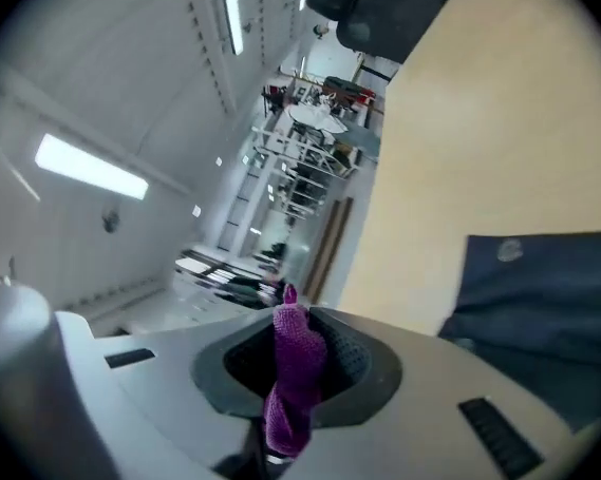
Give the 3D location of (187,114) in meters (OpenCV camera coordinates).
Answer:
(-1.667, -1.819, 1.655)

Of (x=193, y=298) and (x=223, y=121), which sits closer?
(x=193, y=298)

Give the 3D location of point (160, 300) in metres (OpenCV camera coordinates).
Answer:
(-2.381, 1.047, 2.125)

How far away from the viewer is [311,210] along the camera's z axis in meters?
3.895

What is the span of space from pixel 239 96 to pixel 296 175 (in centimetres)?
214.6

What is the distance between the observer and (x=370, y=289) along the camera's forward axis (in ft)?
0.867

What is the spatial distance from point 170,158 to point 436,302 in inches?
114.08

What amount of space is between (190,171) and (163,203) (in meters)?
0.727

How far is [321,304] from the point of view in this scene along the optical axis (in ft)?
7.719

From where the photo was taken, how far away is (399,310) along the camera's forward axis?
18.4cm

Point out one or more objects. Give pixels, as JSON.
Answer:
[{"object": "cloth", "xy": [290, 373]}, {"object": "backpack", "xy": [561, 294]}]

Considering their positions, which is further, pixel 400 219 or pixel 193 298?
pixel 193 298

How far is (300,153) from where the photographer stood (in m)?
2.903

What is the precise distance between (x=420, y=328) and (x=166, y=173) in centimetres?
289.4

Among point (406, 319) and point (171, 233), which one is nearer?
point (406, 319)

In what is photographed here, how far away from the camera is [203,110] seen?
1.902m

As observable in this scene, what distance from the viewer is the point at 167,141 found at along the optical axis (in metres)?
1.581

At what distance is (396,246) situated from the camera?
23.6 centimetres
